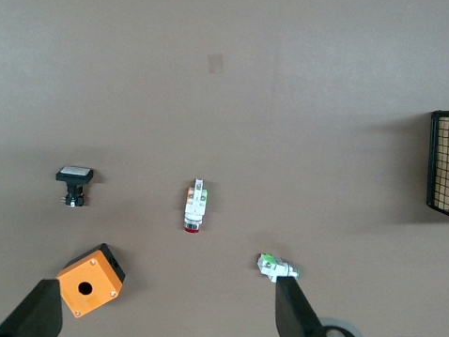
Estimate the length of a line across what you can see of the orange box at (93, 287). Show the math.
Physical span ≈ 8.1 cm
Edges: (77, 257), (103, 304)
Span in the image = √((103 - 77)² + (304 - 257)²) = 54 px
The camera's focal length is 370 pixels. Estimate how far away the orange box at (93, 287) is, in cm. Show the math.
Distance from the camera = focal length × physical span / span in the image = 370 × 8.1 / 54 = 55.5 cm
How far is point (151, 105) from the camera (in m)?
0.577
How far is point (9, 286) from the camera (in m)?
0.616
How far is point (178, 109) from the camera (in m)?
0.578
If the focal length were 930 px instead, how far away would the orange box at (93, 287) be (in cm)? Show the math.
Distance from the camera = focal length × physical span / span in the image = 930 × 8.1 / 54 = 139.5 cm
